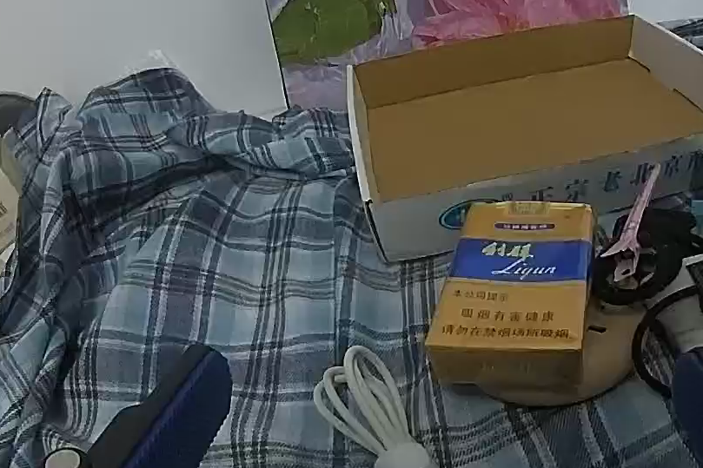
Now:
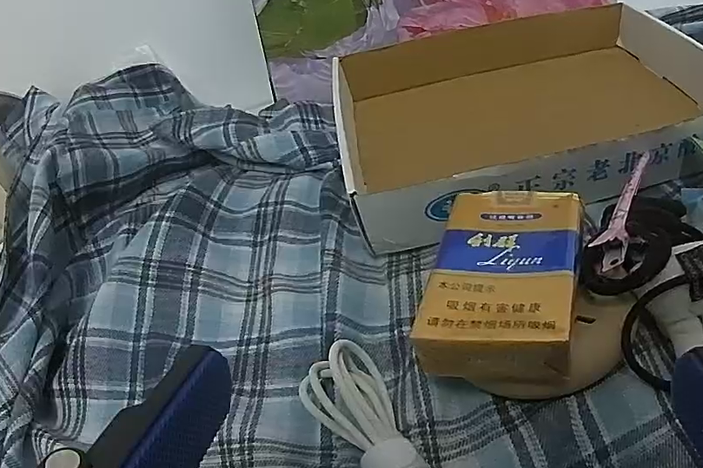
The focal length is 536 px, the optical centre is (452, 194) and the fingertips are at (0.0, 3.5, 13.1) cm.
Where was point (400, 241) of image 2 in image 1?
[413, 249]
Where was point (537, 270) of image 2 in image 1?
[550, 279]
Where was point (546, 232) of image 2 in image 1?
[559, 242]
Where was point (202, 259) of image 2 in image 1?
[216, 263]
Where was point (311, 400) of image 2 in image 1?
[325, 405]
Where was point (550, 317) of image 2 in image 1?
[563, 326]
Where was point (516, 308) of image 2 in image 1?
[530, 316]
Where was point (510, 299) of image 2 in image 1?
[523, 308]
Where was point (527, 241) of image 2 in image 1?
[540, 251]
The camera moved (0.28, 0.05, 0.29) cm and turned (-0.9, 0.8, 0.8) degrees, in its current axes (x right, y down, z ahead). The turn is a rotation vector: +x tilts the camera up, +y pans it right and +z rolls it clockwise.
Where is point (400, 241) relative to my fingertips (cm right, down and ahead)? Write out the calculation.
In image 1: (413, 249)
Lens distortion: small
Without the rotation = (413, 249) rotated by (0.9, -0.8, -0.8) degrees = (406, 241)
Disparity in x = 406 - 400 = 6 px, too small to triangulate
Depth by eye ~ 25.5 cm
Right of the camera = (x - centre x) * depth / focal length = (400 - 452) * 25.5 / 536 = -2.5 cm
Down from the camera = (y - centre y) * depth / focal length = (241 - 194) * 25.5 / 536 = 2.2 cm
From the fingertips = (right, down, depth) - fingertips = (-2.5, 2.2, 25.5) - (0.0, 3.5, 13.1) = (-2.5, -1.3, 12.4) cm
Between the fingers? no
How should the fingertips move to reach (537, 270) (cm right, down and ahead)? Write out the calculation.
In image 1: (550, 279)
Lens distortion: small
Without the rotation = (550, 279) rotated by (0.9, -0.8, -0.8) degrees = (543, 269)
Disparity in x = 543 - 537 = 6 px, too small to triangulate
Depth by eye ~ 19.0 cm
Right of the camera = (x - centre x) * depth / focal length = (537 - 452) * 19.0 / 536 = 3.0 cm
Down from the camera = (y - centre y) * depth / focal length = (270 - 194) * 19.0 / 536 = 2.7 cm
From the fingertips = (right, down, depth) - fingertips = (3.0, 2.7, 19.0) - (0.0, 3.5, 13.1) = (3.0, -0.8, 5.9) cm
Between the fingers? no
